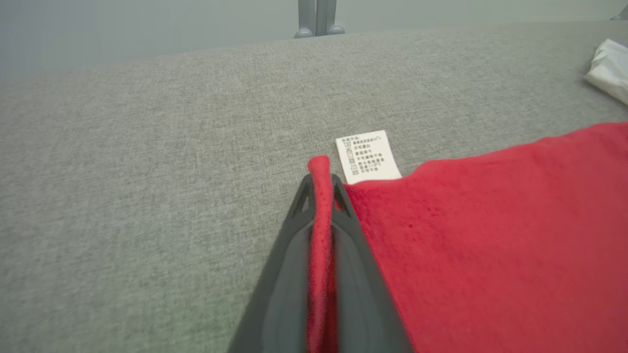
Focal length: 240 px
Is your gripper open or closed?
Closed on the fabric
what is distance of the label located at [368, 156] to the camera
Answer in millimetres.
114 millimeters
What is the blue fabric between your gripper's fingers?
The fabric between my gripper's fingers is red, not blue.
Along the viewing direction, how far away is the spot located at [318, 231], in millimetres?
75 millimeters
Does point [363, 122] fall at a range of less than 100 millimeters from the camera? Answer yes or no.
no
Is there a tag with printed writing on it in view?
Yes, a small tag with printed writing is sticking out from the edge of the cloth.
